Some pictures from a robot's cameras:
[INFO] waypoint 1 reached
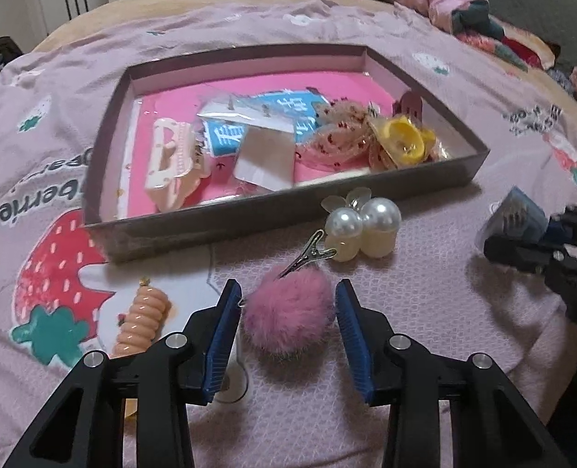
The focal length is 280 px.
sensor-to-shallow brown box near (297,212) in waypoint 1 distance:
164 mm.
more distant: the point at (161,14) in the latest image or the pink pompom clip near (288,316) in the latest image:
The point at (161,14) in the latest image.
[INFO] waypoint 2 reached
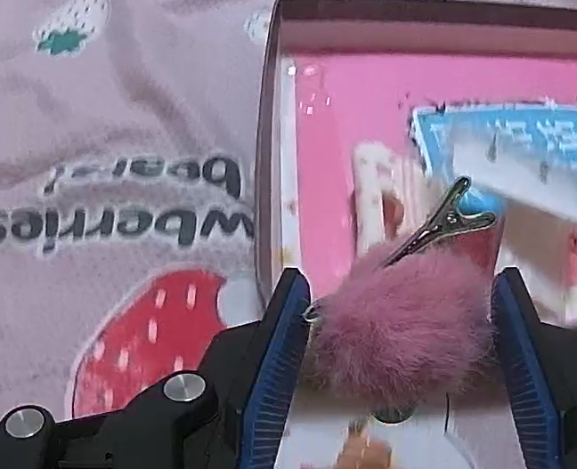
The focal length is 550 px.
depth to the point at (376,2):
318 mm.
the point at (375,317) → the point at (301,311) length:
19 mm.
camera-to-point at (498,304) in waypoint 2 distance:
105 mm.
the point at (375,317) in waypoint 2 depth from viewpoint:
101 mm.
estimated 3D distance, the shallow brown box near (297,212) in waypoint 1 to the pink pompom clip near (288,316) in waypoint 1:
78 mm.
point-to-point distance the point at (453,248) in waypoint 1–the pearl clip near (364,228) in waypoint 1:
81 mm.
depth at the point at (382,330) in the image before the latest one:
88 mm.
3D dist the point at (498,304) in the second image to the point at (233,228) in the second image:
165 mm.
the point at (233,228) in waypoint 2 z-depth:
254 mm.
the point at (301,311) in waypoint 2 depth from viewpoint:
115 mm.
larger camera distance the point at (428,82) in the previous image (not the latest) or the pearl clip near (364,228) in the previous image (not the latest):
The point at (428,82) in the previous image (not the latest).
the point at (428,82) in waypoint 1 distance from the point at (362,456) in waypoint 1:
408 mm.
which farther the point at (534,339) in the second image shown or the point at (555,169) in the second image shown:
The point at (555,169) in the second image shown.
